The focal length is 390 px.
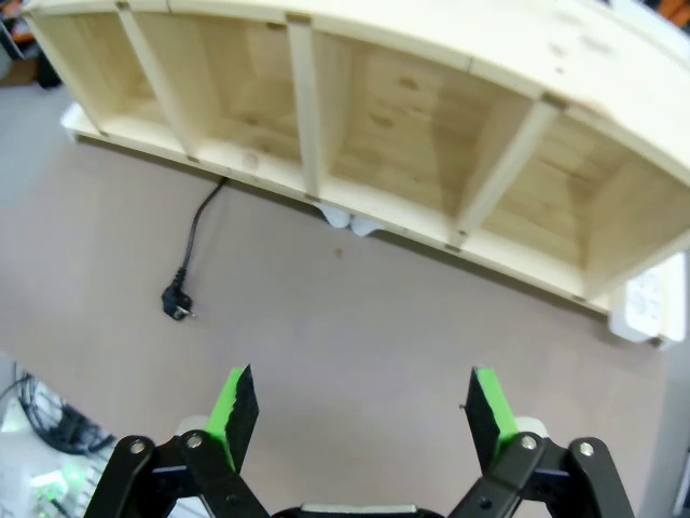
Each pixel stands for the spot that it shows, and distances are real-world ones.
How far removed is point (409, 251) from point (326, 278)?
0.399 feet

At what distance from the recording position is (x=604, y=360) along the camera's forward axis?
493mm

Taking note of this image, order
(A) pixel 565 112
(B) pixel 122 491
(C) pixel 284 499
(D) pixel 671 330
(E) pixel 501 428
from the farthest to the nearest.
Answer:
(D) pixel 671 330, (C) pixel 284 499, (A) pixel 565 112, (E) pixel 501 428, (B) pixel 122 491

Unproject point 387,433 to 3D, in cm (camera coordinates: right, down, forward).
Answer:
(5.2, 20.5, 45.5)

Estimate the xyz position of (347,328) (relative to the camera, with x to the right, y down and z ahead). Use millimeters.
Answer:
(2, 78, 500)

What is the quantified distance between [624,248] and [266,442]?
1.612 feet

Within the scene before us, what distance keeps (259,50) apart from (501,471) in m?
0.601

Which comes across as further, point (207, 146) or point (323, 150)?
point (207, 146)

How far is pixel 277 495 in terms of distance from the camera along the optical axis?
16.59 inches

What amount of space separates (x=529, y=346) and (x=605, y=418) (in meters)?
0.176

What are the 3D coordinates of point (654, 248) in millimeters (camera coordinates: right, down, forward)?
(319, -19, 314)

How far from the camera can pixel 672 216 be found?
291mm

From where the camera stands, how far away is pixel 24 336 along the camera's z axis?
0.465 m

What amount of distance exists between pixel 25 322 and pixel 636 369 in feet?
3.223

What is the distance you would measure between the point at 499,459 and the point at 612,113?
0.255m

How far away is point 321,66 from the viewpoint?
309 millimetres

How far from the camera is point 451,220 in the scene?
0.480m

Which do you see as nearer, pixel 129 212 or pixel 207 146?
pixel 207 146

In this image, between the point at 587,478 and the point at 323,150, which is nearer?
the point at 587,478

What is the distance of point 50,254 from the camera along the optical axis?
0.515 meters

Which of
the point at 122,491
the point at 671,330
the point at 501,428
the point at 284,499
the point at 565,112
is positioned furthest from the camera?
the point at 671,330

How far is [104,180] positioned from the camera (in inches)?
22.20

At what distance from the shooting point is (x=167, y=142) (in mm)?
511
